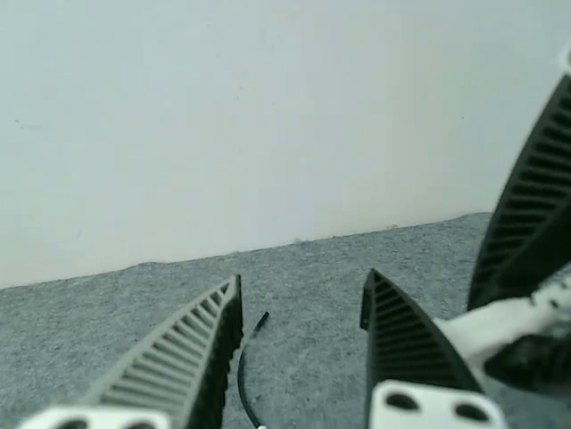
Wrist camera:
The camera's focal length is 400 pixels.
What depth does the camera see the surface at (501, 101) at? Answer: 18.3 inches
Depth estimate for the pale wall at (268, 117), please. Answer: 17.1 inches
What's the depth to the surface at (136, 231)? Answer: 18.2 inches
Tell me the distance from the viewpoint to the surface at (80, 256). Answer: 18.3 inches
Of the two, the surface at (463, 383) and the surface at (111, 361), which is closest to the camera? Answer: The surface at (463, 383)
